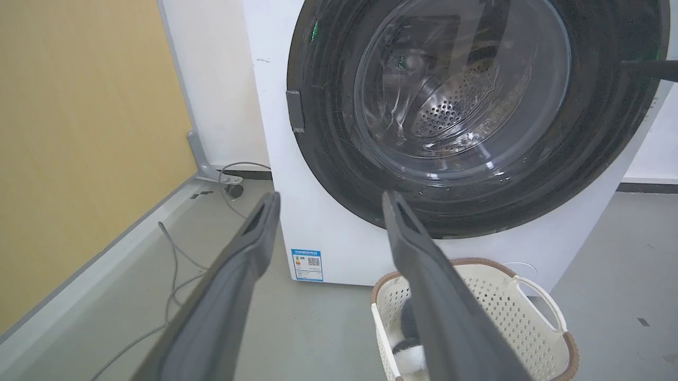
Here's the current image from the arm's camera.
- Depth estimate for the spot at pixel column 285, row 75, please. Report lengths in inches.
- 15.2 in.
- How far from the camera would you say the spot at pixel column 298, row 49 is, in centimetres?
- 33.5 cm.
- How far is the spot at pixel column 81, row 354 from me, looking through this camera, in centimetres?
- 53.7 cm.
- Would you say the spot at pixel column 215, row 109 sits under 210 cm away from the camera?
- Yes.
